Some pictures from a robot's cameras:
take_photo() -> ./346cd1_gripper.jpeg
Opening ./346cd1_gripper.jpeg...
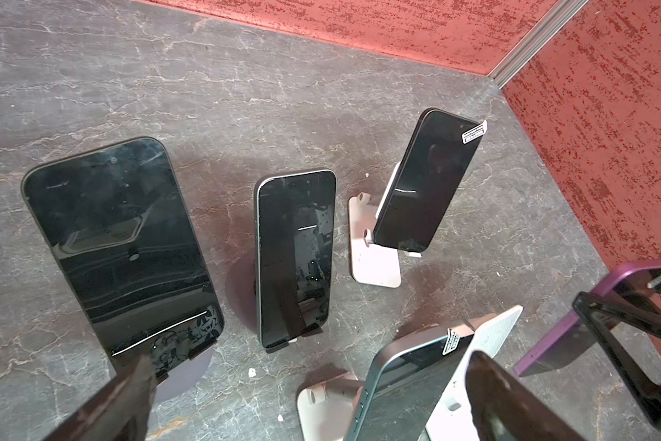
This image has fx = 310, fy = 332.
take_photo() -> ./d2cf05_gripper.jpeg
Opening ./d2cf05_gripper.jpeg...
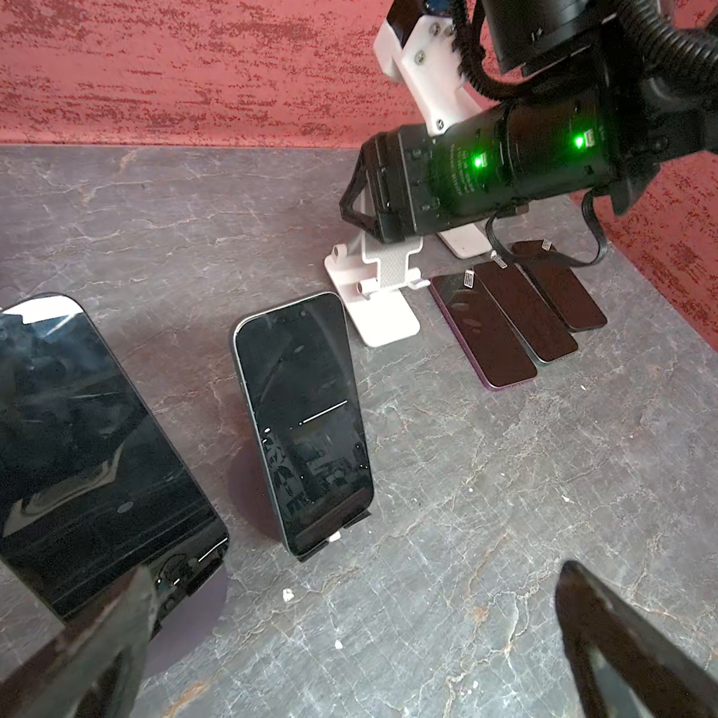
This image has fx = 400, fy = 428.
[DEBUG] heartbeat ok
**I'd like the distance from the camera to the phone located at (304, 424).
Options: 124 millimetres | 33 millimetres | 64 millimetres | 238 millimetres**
238 millimetres

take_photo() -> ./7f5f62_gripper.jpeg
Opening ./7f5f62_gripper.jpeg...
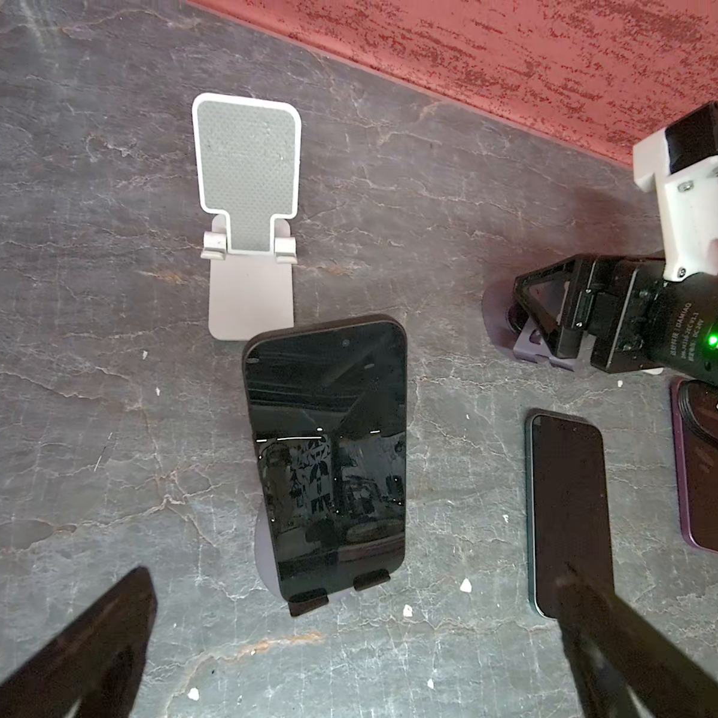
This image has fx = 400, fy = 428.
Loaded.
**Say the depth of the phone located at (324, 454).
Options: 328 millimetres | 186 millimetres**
186 millimetres

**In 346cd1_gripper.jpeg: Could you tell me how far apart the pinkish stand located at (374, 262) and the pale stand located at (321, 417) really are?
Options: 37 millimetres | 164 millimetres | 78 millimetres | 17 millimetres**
164 millimetres

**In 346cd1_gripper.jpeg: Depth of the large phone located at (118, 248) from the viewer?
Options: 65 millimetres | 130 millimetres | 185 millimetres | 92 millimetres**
185 millimetres

